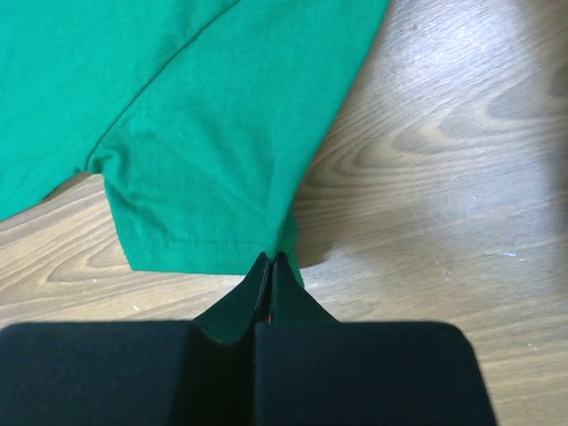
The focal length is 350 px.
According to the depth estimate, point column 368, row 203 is 17.7 centimeters from the camera.
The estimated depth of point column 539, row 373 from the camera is 17.1 centimeters.
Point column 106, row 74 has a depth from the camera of 20.5 centimeters.
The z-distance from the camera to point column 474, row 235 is 16.6 centimeters.
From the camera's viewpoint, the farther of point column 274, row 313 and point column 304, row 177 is point column 304, row 177.
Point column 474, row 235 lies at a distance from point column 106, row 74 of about 21.8 centimeters.
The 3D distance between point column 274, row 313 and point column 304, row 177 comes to 10.8 centimeters.
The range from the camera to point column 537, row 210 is 15.5 centimeters.
